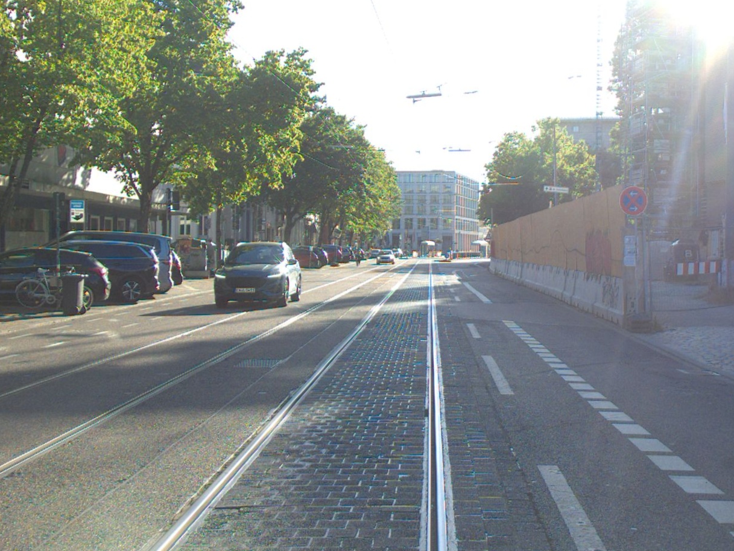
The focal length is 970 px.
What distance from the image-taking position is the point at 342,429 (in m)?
8.28

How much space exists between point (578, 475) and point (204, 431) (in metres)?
3.16

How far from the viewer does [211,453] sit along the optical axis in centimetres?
727

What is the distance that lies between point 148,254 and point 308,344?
14.7m

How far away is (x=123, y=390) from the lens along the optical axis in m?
10.5

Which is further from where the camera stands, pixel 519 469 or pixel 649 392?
pixel 649 392

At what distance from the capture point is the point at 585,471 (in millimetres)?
6660

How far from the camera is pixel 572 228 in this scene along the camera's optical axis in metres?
29.7

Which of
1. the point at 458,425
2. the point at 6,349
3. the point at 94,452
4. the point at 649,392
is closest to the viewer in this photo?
the point at 94,452

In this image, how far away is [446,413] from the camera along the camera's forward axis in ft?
29.8

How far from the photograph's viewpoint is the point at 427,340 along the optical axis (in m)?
16.6

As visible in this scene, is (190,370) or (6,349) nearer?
(190,370)

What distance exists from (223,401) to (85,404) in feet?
4.25

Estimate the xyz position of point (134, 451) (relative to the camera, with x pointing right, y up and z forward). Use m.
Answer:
(-1.67, -1.21, 7.26)

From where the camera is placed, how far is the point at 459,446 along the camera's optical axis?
24.5ft

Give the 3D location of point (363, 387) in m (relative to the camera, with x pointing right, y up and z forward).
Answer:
(-0.03, -1.17, 10.76)

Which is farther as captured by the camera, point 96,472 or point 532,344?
point 532,344

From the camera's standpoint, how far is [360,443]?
7588 mm

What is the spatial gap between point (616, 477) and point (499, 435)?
60.1 inches

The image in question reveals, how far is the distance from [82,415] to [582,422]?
14.7 ft

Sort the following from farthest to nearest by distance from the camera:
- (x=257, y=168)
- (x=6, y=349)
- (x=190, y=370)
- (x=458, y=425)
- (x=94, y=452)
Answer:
(x=257, y=168)
(x=6, y=349)
(x=190, y=370)
(x=458, y=425)
(x=94, y=452)

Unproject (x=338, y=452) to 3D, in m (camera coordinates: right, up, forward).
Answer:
(-0.20, -1.24, 7.26)

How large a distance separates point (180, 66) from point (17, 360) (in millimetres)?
19256
